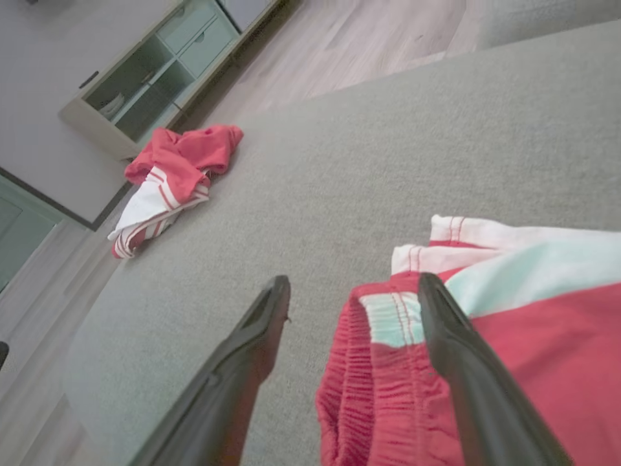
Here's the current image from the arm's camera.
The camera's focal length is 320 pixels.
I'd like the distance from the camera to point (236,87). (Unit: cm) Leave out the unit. 214.0
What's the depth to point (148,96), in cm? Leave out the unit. 189.3
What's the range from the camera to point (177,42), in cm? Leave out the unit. 192.8
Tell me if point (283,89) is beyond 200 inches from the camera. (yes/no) No
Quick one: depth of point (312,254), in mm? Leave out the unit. 238
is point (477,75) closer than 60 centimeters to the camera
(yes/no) Yes
